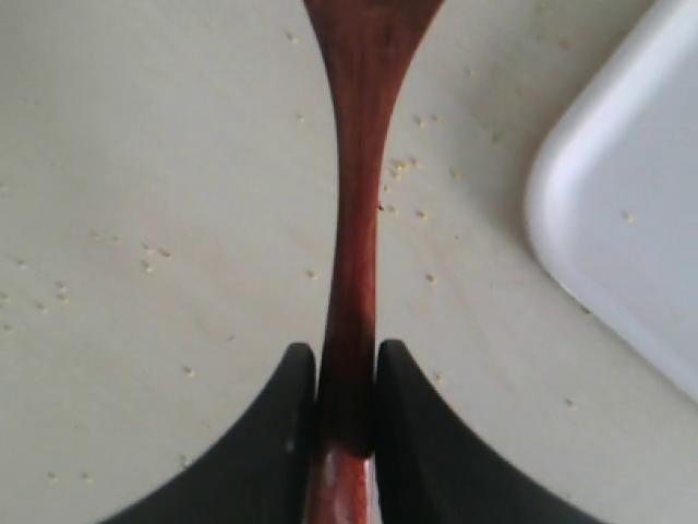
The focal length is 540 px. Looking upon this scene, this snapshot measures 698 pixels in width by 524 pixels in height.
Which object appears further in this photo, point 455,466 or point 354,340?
point 354,340

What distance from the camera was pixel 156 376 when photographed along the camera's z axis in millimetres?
177

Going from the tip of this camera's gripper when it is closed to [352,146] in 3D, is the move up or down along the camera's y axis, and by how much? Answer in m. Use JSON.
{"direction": "up", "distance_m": 0.051}

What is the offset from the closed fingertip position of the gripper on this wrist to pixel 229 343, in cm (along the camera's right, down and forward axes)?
(-3.8, 0.2, 5.6)

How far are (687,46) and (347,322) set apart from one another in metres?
0.136

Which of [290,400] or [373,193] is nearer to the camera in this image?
[290,400]

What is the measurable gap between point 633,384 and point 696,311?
0.030m

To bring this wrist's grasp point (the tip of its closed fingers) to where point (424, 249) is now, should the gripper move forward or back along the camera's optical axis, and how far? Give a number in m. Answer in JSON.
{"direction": "forward", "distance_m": 0.052}

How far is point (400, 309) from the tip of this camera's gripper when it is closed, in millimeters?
58

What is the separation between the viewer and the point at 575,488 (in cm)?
18.0

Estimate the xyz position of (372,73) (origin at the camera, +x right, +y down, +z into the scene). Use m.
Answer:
(0.005, -0.033, 0.108)

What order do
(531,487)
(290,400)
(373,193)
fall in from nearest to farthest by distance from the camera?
(531,487) → (290,400) → (373,193)

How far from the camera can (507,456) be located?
0.179 m

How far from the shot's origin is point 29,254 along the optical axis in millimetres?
174

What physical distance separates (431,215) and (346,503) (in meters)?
0.095

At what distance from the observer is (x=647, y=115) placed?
165 millimetres

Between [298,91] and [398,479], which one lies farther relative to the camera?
[298,91]

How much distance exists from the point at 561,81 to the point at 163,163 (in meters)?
0.126

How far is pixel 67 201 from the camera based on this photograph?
0.564ft

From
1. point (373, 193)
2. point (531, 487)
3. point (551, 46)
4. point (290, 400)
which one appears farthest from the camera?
point (551, 46)

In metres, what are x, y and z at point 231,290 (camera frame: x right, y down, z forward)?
(-0.037, 0.017, 0.174)

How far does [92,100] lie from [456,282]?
12.8 cm

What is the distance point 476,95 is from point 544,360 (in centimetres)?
8.8

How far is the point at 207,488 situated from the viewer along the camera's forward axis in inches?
2.59

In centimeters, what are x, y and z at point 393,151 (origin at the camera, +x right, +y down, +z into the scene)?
(1.5, -2.8, 16.9)

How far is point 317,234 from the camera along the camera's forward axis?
17.2 cm

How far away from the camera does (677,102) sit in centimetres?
16.5
